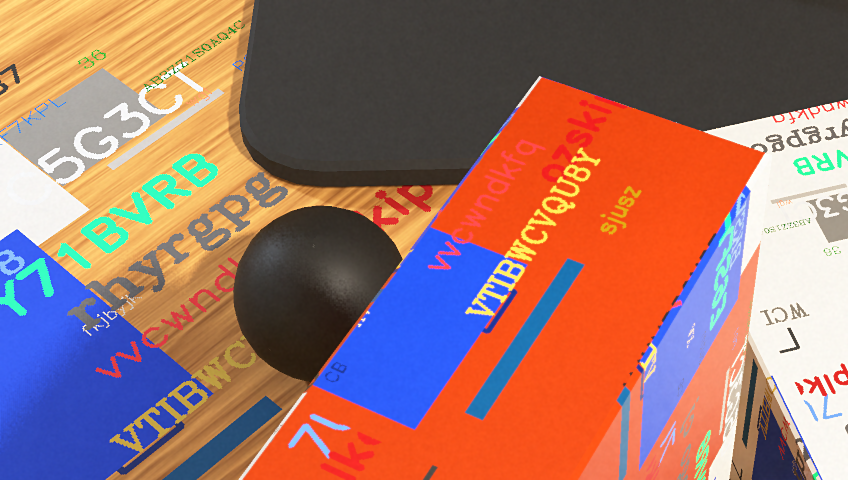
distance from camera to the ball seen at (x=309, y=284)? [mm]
389 millimetres.
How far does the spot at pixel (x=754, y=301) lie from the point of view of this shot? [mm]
360 millimetres.
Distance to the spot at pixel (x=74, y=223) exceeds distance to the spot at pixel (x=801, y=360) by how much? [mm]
112 millimetres.
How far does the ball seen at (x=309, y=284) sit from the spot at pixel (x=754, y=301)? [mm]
101 millimetres.
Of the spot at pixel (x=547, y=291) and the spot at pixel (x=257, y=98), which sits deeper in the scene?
The spot at pixel (x=257, y=98).
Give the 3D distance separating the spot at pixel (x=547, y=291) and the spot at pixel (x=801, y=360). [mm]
139 millimetres.
